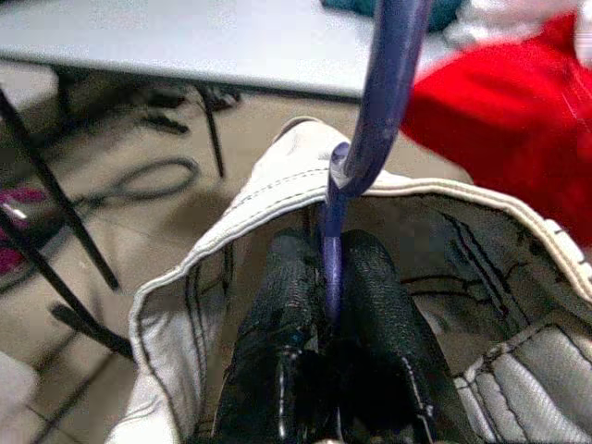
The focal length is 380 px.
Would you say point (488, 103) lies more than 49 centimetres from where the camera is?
no

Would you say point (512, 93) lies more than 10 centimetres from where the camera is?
yes

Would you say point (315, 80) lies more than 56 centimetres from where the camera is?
no

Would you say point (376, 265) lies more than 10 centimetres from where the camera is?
no

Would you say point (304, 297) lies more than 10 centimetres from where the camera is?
no

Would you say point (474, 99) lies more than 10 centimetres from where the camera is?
yes

